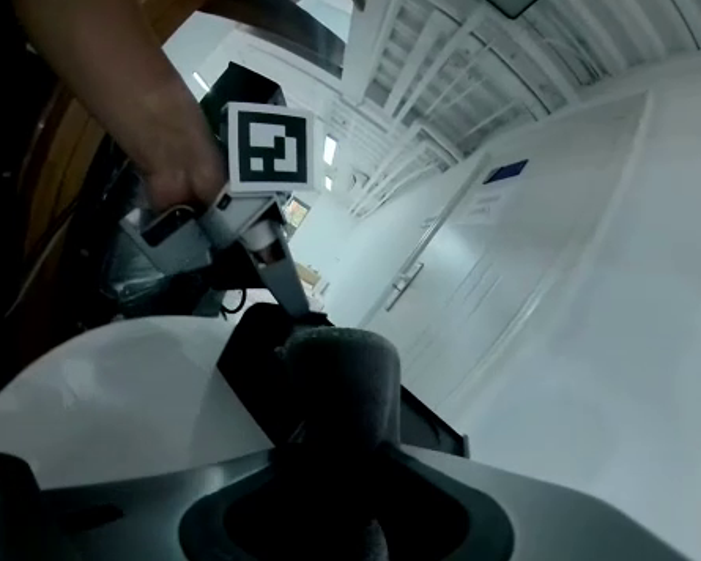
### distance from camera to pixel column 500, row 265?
75.3 cm

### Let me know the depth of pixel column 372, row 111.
238.6 cm

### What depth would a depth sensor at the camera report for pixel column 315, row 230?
492.1 cm

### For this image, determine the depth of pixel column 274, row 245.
19.6 cm

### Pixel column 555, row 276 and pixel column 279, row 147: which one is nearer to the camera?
pixel column 279, row 147

